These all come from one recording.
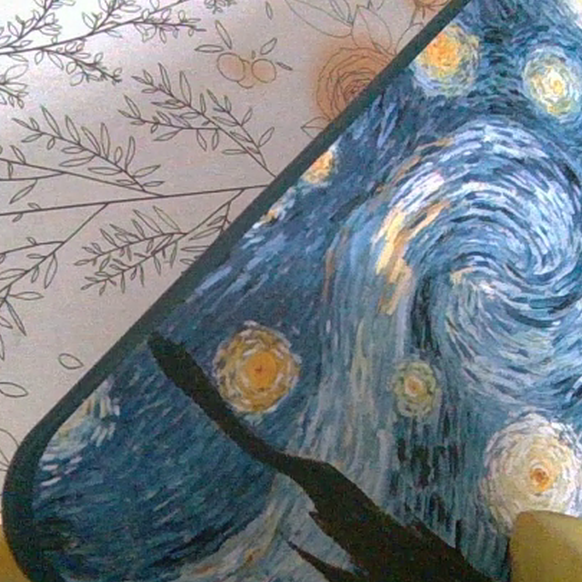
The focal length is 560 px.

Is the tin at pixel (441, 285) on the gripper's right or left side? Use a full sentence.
Relative to my fingers, the tin at pixel (441, 285) is on my right.
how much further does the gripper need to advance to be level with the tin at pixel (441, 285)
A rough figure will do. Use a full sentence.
Only counting the approach direction, the tin at pixel (441, 285) is forward of the fingertip plane by 2 cm.
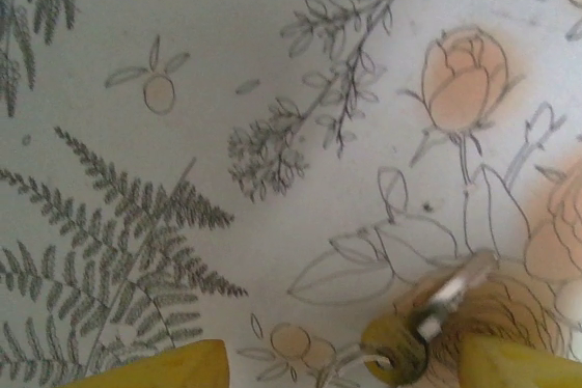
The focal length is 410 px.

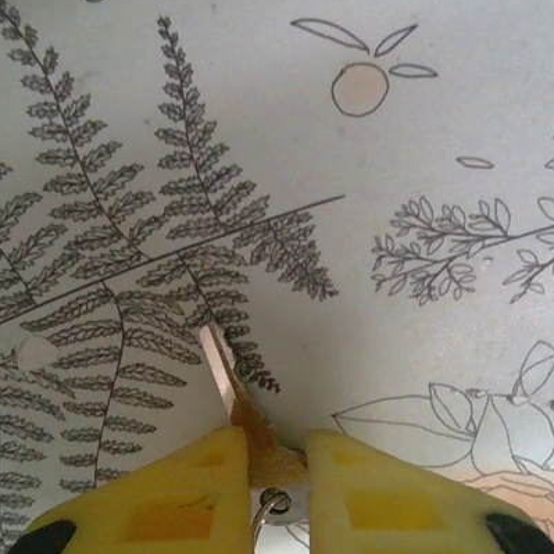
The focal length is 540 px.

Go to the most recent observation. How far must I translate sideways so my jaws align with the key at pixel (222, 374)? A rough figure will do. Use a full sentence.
To be in line with the key at pixel (222, 374), the fingertips should slide 1 cm to the left.
